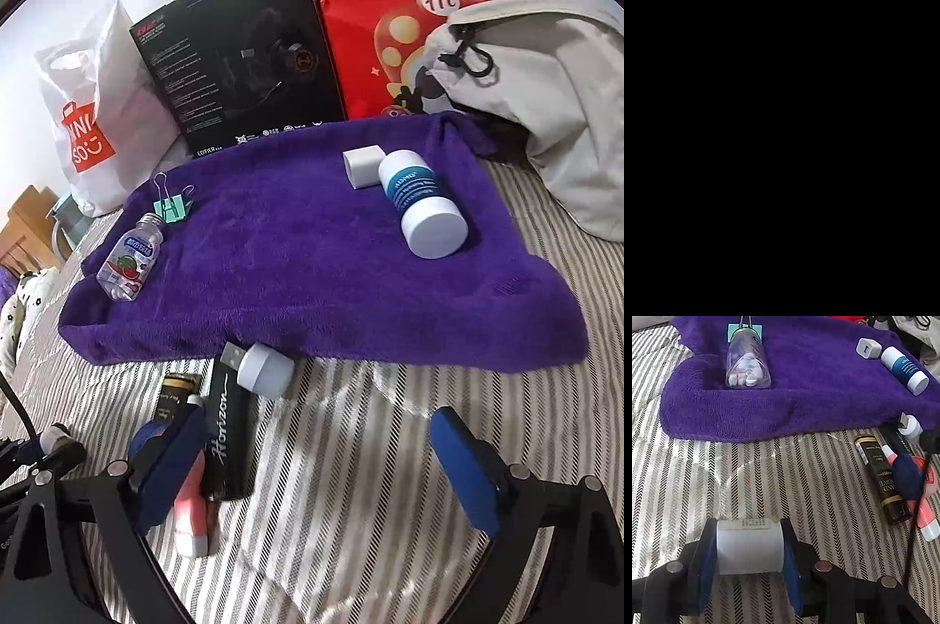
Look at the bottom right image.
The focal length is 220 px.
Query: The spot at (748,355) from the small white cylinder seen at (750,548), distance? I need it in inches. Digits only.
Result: 6.1
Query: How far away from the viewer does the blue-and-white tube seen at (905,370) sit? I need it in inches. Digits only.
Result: 10.2
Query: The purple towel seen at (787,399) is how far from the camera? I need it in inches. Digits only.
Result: 5.7
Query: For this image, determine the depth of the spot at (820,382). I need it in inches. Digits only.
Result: 8.7
